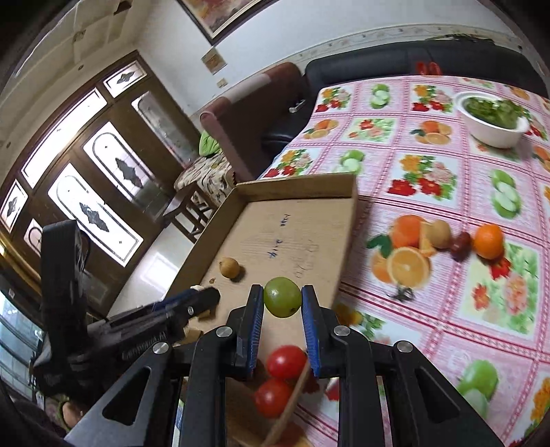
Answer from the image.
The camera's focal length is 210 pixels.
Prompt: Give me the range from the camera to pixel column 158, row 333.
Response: It's roughly 10.0 centimetres from the lens.

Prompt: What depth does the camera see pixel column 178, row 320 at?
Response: It's about 11.6 centimetres away.

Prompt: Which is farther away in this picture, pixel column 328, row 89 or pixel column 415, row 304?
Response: Looks like pixel column 328, row 89.

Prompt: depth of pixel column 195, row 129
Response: Roughly 285.7 centimetres from the viewpoint.

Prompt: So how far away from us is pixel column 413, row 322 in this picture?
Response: 14.3 centimetres.

